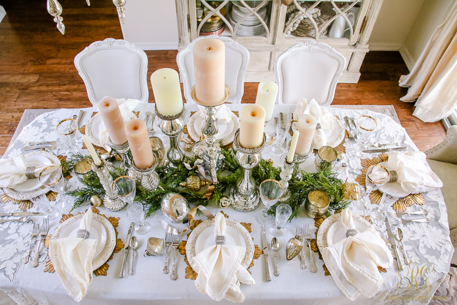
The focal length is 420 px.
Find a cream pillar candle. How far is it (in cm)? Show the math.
Location: (210, 71)
Endpoints: (208, 38), (210, 105)
Span in pixels = sqrt((210 - 208)**2 + (105 - 38)**2) = 67 px
Actual span ~ 21.5 cm
Depth = focal length * actual span / span in pixels = 420 * 21.5 / 67 = 134.8 cm
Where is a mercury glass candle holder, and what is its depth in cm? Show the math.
Location: (210, 138)
Endpoints: (214, 183), (226, 84)
Span in pixels = sqrt((226 - 214)**2 + (183 - 84)**2) = 100 px
Actual span ~ 38.8 cm
Depth = focal length * actual span / span in pixels = 420 * 38.8 / 100 = 163.0 cm
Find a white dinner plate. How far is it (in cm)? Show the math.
Location: (208, 240)
Endpoints: (187, 240), (252, 240)
Span in pixels = 252 - 187 = 65 px
Actual span ~ 25.5 cm
Depth = focal length * actual span / span in pixels = 420 * 25.5 / 65 = 164.8 cm
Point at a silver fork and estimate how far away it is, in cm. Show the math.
Location: (41, 237)
Endpoints: (33, 266), (47, 216)
Span in pixels = sqrt((47 - 33)**2 + (266 - 216)**2) = 52 px
Actual span ~ 20.6 cm
Depth = focal length * actual span / span in pixels = 420 * 20.6 / 52 = 166.4 cm
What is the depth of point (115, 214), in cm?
174.8
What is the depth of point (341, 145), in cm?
201.5
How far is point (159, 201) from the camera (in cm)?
173.9
